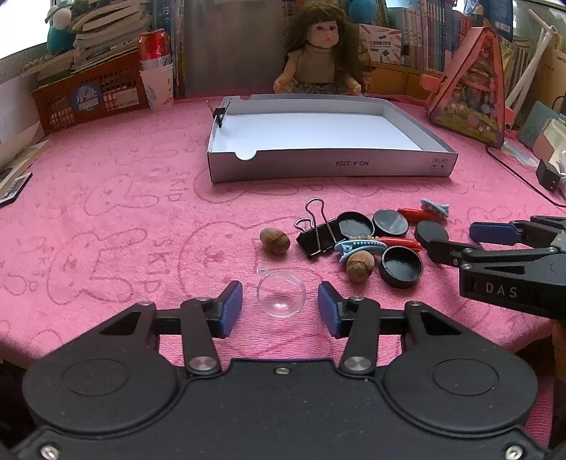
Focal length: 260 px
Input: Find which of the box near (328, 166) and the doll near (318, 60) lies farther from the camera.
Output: doll
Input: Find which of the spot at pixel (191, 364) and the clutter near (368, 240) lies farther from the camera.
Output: clutter near (368, 240)
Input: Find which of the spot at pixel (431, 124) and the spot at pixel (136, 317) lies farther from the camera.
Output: spot at pixel (431, 124)
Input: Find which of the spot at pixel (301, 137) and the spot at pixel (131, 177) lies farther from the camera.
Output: spot at pixel (301, 137)
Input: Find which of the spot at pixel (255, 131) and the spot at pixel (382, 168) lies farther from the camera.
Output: spot at pixel (255, 131)
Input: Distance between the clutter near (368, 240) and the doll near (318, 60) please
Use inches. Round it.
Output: 17
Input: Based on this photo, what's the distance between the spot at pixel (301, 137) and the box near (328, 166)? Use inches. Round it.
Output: 4
